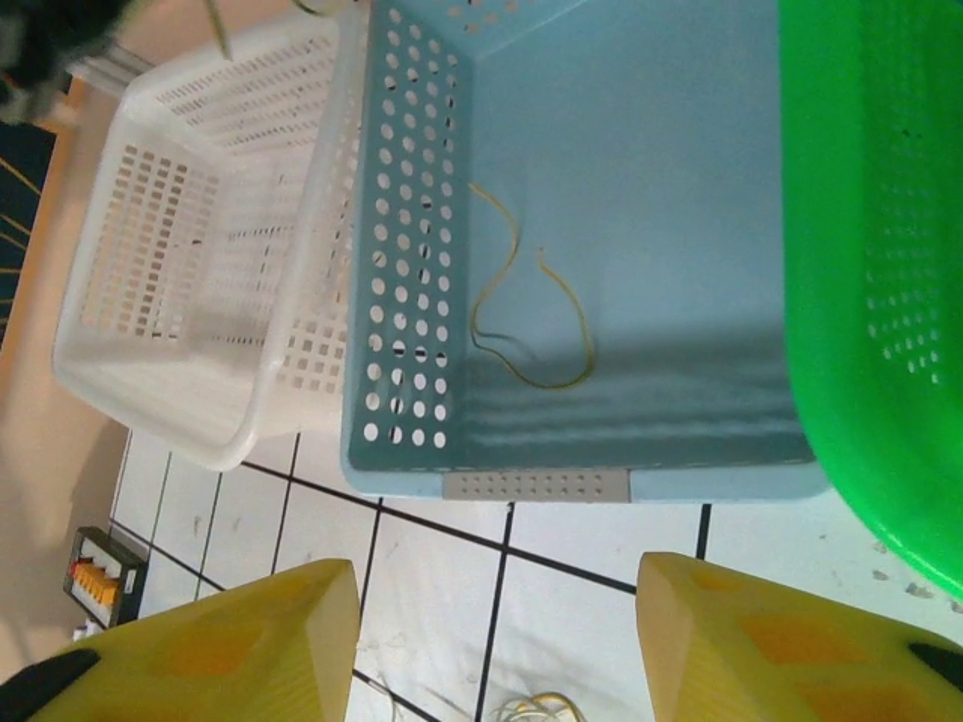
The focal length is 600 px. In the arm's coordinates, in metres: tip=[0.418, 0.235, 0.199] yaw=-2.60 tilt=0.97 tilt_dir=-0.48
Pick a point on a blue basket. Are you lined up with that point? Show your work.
Blue basket: at (399, 301)
Going straight down, the gripper lands at: (779, 564)
Gap right in the picture ≈ -0.148 m
Gap up in the picture ≈ 0.133 m
Picture right, in the arm's axes = (cos(yaw), sin(yaw)) = (cos(-2.60), sin(-2.60)) = (-0.857, -0.516)
Picture up, in the arm's axes = (-sin(yaw), cos(yaw)) = (0.516, -0.857)
Move = gap right × picture right + gap up × picture up = -0.148 × (-0.857, -0.516) + 0.133 × (0.516, -0.857) = (0.195, -0.038) m
New position = tip + move = (0.418, 0.235) + (0.195, -0.038) = (0.613, 0.197) m
Length of the move = √(0.195² + (-0.038)²) = 0.199 m
Lined up (within 0.02 m)? 0.199 ≥ 0.02, so no
